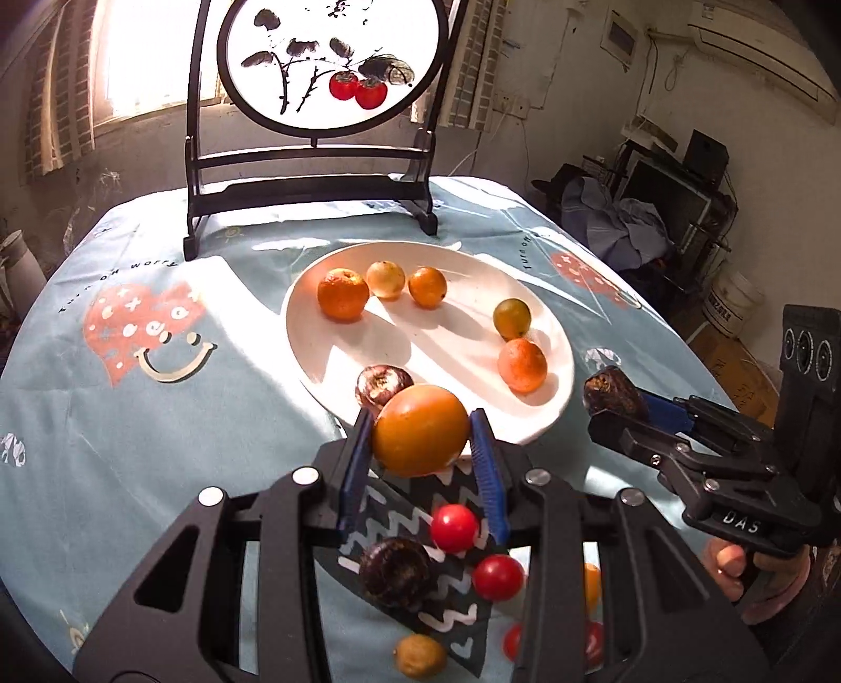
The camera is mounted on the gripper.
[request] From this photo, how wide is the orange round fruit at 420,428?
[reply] 3.8 cm
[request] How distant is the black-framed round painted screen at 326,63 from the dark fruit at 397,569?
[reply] 50.7 cm
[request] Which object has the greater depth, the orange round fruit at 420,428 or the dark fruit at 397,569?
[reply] The dark fruit
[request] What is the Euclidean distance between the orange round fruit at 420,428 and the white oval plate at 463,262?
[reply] 28.7 cm
